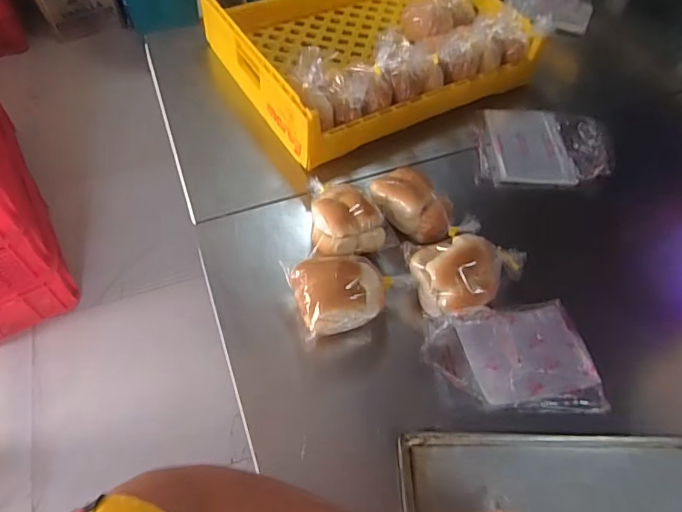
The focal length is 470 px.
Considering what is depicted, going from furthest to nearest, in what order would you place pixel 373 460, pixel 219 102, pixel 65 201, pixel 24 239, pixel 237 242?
pixel 65 201 → pixel 24 239 → pixel 219 102 → pixel 237 242 → pixel 373 460

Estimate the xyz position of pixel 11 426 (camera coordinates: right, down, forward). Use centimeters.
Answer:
(-90.8, 46.9, 127.6)

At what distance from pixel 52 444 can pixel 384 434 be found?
1074mm

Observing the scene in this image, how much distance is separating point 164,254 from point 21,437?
0.62 metres

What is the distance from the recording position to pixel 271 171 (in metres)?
0.82

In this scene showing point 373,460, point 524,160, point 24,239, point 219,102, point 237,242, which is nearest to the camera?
point 373,460

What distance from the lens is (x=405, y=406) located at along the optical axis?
2.089 feet

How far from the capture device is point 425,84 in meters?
0.90

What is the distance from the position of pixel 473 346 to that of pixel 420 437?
0.14 m

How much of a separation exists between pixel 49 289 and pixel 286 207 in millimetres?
944

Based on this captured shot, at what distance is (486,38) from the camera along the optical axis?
91.5 cm

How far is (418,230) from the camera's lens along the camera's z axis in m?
0.72

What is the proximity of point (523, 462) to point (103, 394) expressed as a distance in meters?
1.11

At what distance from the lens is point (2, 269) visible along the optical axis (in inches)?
47.44

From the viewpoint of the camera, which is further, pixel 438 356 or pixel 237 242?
pixel 237 242

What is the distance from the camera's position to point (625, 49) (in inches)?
52.02

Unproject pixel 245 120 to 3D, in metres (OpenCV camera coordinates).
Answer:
(-0.197, -0.281, 0.950)

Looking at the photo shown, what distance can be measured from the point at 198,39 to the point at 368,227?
0.70m

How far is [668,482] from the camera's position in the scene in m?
0.57

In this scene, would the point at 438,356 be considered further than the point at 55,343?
No

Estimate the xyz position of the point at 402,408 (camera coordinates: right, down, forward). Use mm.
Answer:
(80, 199, 636)

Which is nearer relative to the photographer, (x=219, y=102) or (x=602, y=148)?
(x=602, y=148)

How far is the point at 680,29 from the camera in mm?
1164
